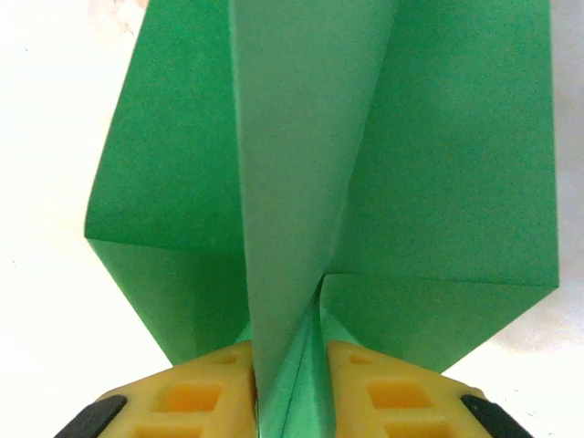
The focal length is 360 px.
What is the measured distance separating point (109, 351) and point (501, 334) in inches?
5.34

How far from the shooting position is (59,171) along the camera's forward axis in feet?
0.38

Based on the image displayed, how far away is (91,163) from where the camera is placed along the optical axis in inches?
4.45

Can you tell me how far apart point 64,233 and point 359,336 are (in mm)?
105

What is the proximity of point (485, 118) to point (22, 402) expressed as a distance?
0.679ft

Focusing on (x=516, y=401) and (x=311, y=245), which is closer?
(x=311, y=245)

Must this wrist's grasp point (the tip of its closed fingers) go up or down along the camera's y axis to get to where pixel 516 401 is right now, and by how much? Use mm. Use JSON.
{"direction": "down", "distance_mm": 18}

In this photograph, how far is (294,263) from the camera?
0.07 m

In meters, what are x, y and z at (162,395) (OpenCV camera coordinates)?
(-0.024, 0.032, 0.066)

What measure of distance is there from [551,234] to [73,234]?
0.14 metres

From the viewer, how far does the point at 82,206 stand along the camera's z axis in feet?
0.39

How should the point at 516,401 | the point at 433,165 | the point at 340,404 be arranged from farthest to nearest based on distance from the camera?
the point at 516,401
the point at 433,165
the point at 340,404

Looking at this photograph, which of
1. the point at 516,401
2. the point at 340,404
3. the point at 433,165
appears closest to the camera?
the point at 340,404

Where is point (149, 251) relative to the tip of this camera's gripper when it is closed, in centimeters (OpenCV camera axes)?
(-4.2, -2.7, 1.0)

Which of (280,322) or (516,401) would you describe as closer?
(280,322)

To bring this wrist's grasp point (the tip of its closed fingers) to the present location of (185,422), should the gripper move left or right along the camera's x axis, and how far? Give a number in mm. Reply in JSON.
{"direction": "left", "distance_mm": 18}

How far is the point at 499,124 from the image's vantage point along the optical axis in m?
0.08

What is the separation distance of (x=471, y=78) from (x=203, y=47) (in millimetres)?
66

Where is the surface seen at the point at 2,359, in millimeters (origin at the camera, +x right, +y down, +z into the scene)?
(-123, 58, 150)

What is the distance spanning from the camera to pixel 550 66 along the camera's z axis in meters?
0.08

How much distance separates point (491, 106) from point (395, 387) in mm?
65

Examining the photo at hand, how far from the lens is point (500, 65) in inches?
3.08

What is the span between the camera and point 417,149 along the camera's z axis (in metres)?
0.09

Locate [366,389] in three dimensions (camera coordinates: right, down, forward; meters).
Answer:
(0.014, 0.031, 0.067)

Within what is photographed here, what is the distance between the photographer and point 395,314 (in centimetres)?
9.1

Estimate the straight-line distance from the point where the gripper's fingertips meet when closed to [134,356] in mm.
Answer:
74
